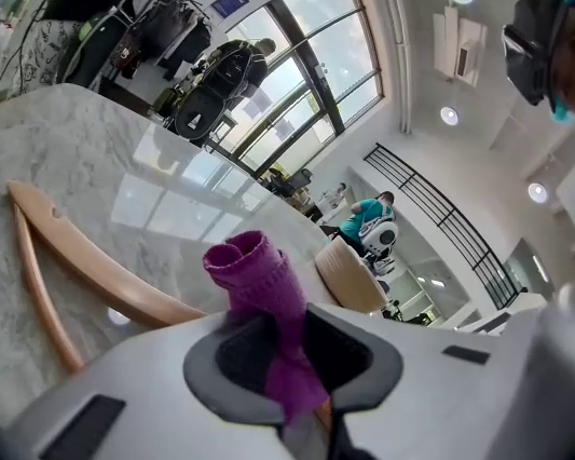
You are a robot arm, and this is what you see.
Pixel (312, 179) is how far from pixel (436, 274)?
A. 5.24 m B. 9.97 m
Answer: A
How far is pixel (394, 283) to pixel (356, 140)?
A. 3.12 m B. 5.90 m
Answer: B
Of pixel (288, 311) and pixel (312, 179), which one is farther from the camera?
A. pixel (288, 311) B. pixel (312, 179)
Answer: B
